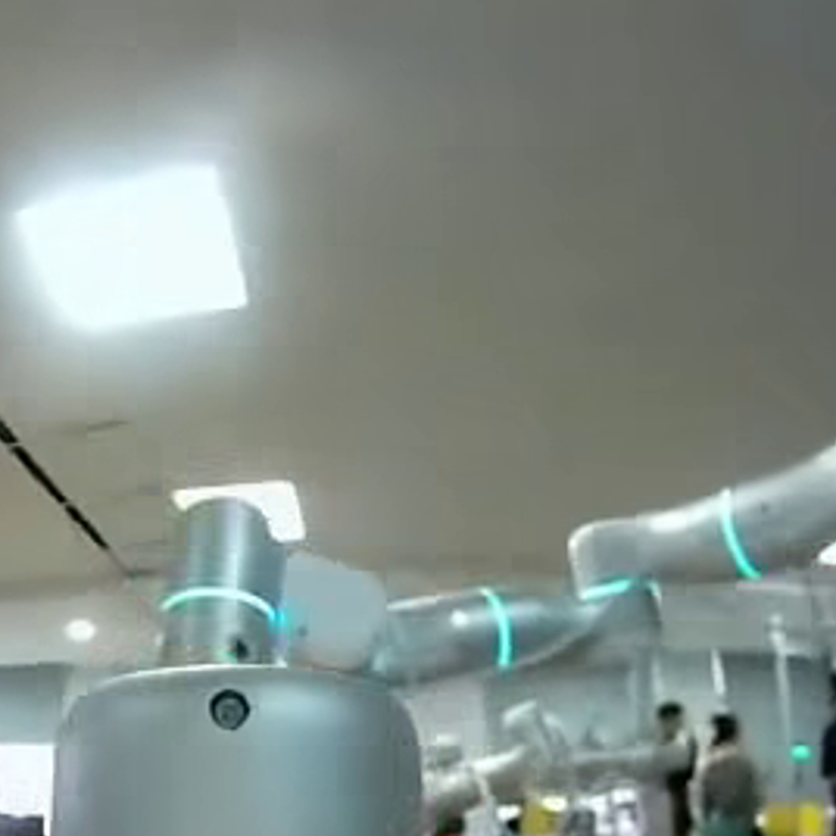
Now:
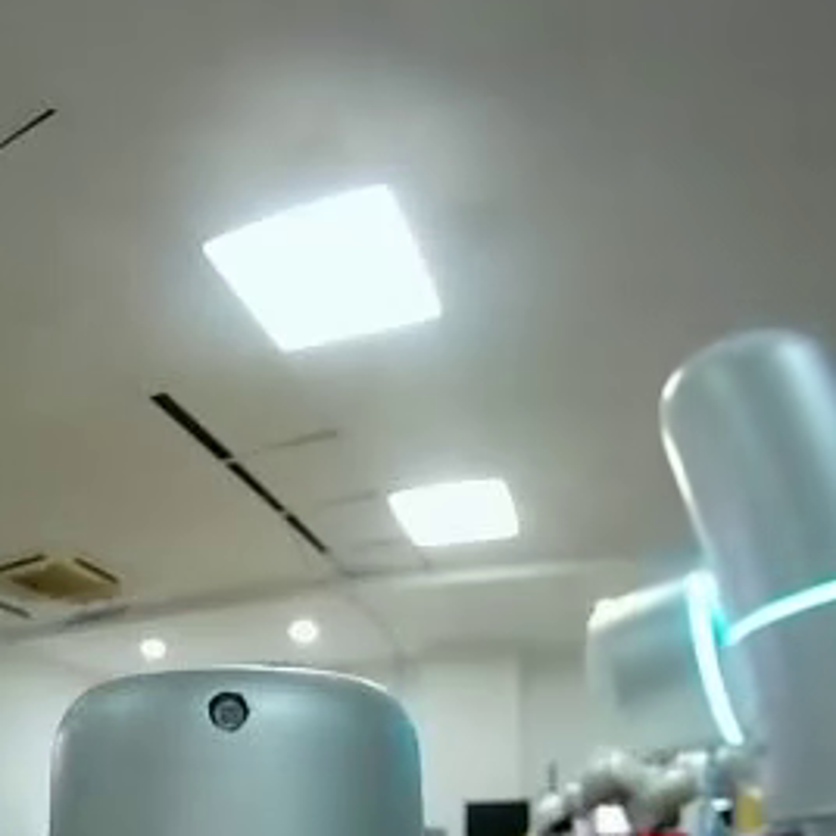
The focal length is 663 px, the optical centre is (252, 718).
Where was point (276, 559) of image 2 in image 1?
[54, 554]
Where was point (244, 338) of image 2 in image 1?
[43, 315]
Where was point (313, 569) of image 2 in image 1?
[92, 565]
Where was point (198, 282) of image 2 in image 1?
[5, 253]
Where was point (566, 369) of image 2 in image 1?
[371, 373]
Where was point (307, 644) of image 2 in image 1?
[83, 642]
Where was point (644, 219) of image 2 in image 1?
[478, 227]
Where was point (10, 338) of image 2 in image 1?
out of view
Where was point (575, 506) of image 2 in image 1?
[366, 514]
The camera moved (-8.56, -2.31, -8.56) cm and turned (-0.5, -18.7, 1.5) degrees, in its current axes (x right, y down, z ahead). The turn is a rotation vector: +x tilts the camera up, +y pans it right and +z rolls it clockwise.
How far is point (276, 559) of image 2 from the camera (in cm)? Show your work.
In image 1: (54, 554)
Lens distortion: too large to triangulate
Depth by eye: about 410.6 cm
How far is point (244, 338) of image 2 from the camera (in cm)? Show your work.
In image 1: (43, 315)
Lens distortion: too large to triangulate
Depth by eye: about 214.3 cm
